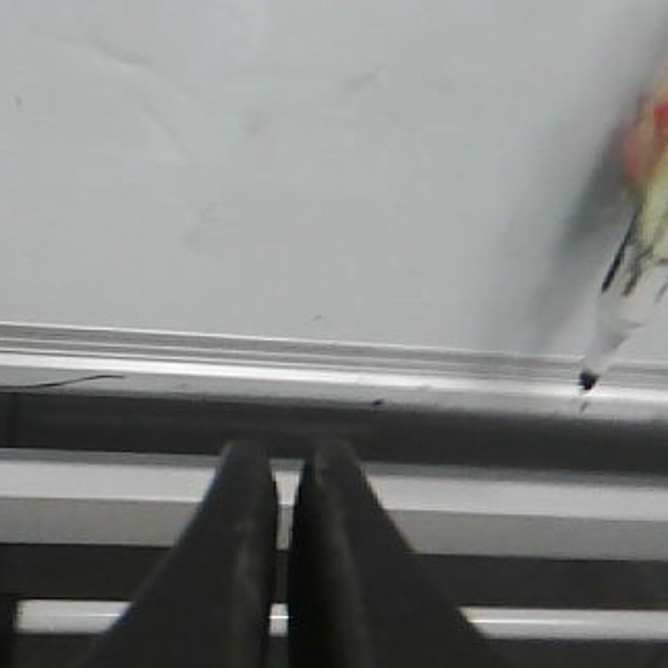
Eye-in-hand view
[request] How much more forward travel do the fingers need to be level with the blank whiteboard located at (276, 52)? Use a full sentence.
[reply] The along-axis distance from the fingertips to the blank whiteboard located at (276, 52) works out to 14.8 centimetres.
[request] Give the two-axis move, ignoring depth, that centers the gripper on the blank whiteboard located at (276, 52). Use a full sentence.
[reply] Lining the jaws up with the blank whiteboard located at (276, 52) requires a translation of 0.1 centimetres to the left and 2.4 centimetres up.
